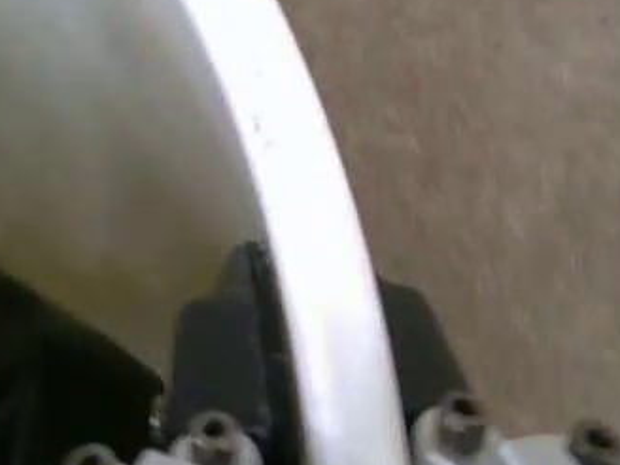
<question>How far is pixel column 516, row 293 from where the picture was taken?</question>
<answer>31.9 centimetres</answer>
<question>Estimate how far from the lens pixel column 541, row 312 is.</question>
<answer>31.6 centimetres</answer>
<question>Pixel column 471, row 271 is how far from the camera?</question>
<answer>32.5 centimetres</answer>
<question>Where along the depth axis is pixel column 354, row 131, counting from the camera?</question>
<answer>34.9 centimetres</answer>
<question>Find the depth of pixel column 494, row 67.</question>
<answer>33.9 centimetres</answer>
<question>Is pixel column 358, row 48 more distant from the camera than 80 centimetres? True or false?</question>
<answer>false</answer>
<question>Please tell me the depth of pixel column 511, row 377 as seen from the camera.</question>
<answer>31.4 centimetres</answer>
